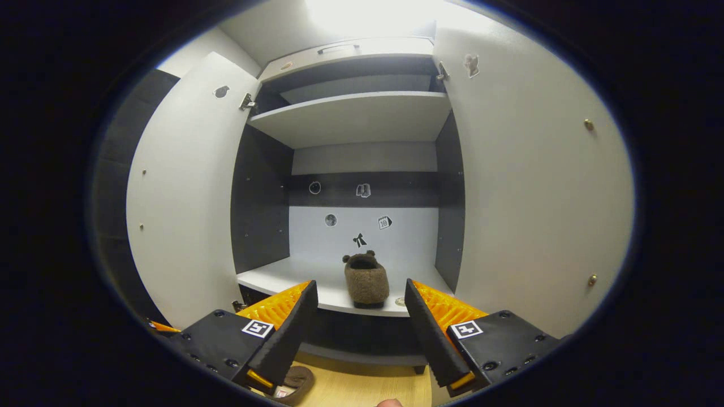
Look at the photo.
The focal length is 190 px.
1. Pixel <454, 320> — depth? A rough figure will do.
I'd say 0.08m.
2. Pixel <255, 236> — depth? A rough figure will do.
I'd say 0.43m.
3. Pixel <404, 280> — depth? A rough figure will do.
I'd say 0.42m.
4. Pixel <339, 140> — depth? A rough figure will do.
I'd say 0.54m.
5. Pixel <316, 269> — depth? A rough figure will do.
I'd say 0.49m.
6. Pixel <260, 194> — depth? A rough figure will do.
I'd say 0.45m.
